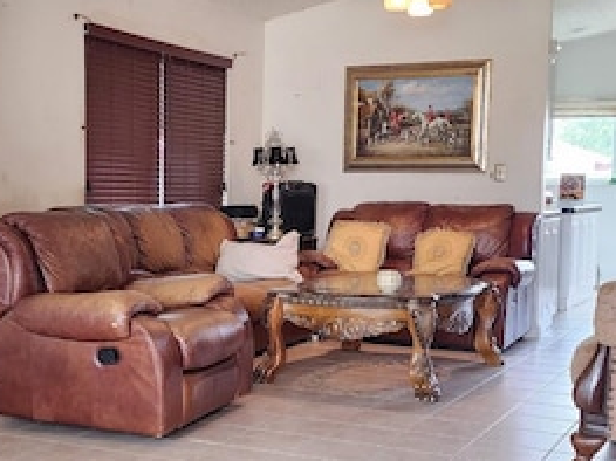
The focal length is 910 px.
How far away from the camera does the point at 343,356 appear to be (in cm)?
591

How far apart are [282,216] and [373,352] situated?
2036mm

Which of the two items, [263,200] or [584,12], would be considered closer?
[263,200]

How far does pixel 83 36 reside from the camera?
588 cm

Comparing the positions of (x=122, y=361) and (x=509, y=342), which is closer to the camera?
(x=122, y=361)

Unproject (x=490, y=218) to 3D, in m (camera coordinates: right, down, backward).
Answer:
(1.33, -0.08, -6.85)

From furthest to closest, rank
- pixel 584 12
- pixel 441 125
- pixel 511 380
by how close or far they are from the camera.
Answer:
pixel 584 12 → pixel 441 125 → pixel 511 380

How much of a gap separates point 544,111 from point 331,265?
2176mm

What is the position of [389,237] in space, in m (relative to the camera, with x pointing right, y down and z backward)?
(0.60, 0.06, -6.87)

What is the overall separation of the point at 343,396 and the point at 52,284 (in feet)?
5.38

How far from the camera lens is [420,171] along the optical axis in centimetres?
774

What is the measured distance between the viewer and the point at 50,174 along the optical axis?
18.4ft

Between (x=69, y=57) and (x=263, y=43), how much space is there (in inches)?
107

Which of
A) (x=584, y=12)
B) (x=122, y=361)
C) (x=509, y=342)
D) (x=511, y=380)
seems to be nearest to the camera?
(x=122, y=361)

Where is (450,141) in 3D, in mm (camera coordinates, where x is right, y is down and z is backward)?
(1147, -717, -7588)

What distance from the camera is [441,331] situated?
19.7 feet

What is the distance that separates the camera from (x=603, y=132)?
36.2ft

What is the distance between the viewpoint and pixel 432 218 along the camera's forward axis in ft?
23.0

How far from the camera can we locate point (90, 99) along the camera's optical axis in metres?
6.00

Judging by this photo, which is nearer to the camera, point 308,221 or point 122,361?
point 122,361

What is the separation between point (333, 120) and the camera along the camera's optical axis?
799 cm

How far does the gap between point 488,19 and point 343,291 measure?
3510 millimetres

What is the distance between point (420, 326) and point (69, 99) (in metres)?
2.72
